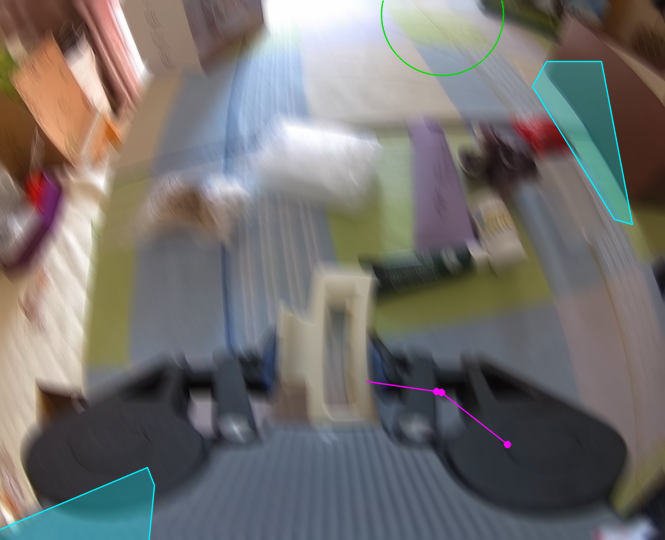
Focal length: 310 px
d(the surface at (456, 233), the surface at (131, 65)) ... 159.2 centimetres
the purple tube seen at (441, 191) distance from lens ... 20.1 centimetres
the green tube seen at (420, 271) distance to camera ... 18.2 centimetres
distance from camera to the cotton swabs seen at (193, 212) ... 18.7 centimetres
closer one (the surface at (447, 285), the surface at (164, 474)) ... The surface at (164, 474)
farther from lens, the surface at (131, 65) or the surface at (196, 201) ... The surface at (131, 65)
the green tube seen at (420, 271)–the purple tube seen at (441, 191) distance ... 6.2 centimetres
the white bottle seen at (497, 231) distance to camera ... 17.9 centimetres
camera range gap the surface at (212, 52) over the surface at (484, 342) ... 12.4 centimetres
